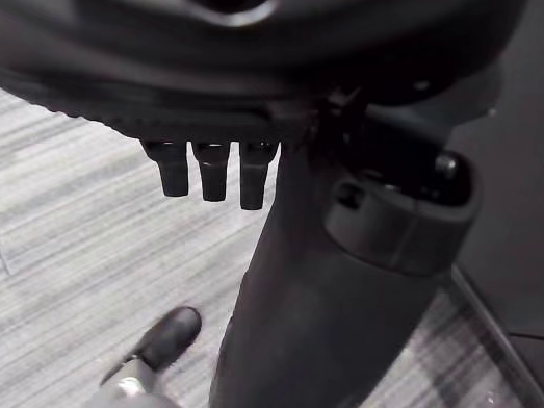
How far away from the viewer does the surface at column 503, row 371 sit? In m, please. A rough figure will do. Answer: Roughly 0.70 meters.
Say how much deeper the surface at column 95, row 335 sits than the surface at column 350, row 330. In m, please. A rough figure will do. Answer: Roughly 0.47 meters.
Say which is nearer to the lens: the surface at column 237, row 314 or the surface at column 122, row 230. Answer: The surface at column 237, row 314.
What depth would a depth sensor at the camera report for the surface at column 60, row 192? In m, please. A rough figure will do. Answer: Roughly 0.61 meters.
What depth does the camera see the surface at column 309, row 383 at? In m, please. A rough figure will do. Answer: Roughly 0.10 meters.
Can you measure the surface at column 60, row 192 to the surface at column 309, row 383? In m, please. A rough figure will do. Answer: Roughly 0.68 meters.
